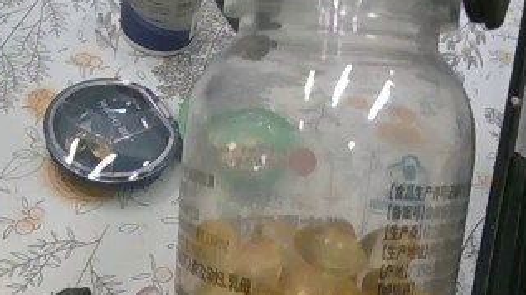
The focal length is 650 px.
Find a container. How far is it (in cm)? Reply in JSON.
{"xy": [329, 148], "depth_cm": 9.6}
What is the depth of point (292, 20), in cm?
9.6
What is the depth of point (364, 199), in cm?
9.7
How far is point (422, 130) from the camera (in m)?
0.098
